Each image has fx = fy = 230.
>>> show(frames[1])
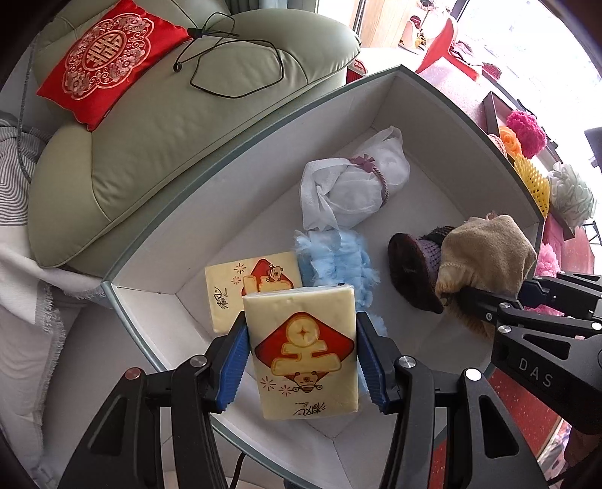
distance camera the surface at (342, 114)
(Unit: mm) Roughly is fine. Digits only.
157

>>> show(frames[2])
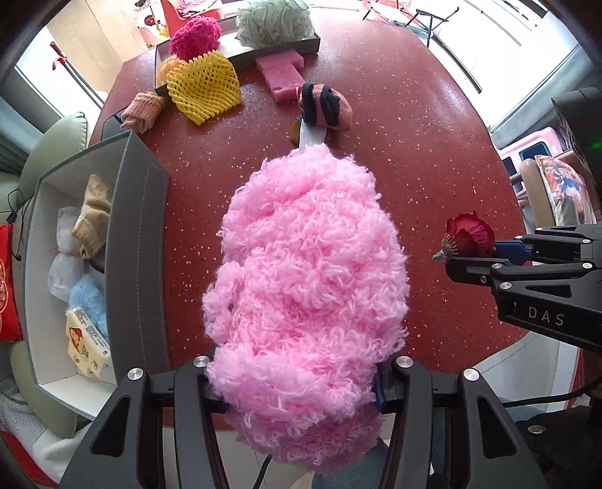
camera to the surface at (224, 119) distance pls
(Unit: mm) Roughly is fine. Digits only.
263

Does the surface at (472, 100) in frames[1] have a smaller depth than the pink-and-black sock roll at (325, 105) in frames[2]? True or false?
False.

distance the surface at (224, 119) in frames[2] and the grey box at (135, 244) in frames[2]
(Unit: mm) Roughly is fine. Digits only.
202

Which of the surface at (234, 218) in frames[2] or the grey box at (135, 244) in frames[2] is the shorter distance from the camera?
surface at (234, 218) in frames[2]

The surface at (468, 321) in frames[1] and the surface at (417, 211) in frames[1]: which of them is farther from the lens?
surface at (417, 211) in frames[1]

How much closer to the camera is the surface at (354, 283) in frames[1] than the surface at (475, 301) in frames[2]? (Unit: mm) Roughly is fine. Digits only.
77

